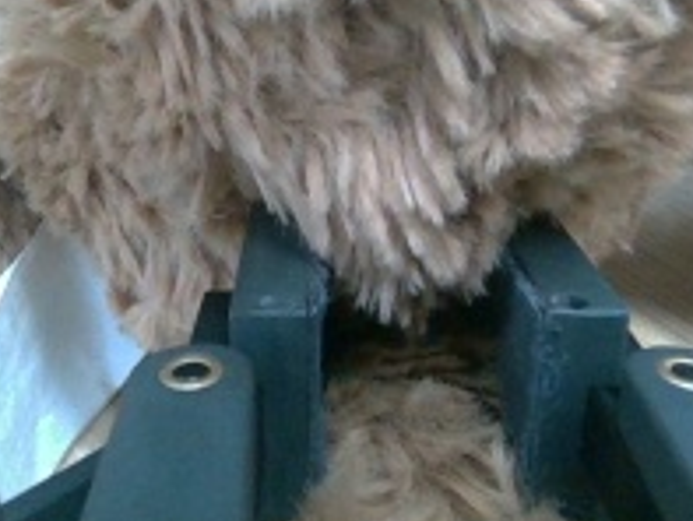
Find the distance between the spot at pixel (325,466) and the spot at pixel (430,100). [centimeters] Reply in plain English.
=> It comes to 4.0 cm.
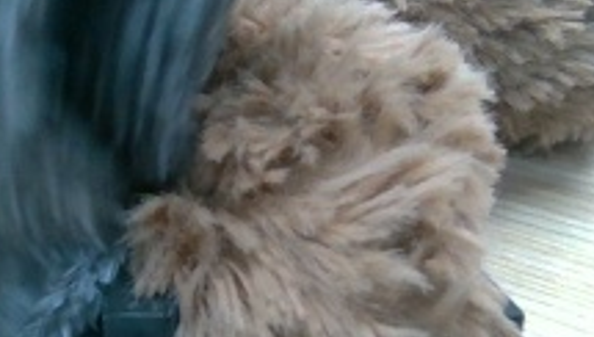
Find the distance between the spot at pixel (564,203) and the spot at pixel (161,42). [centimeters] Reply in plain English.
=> It comes to 14.5 cm.
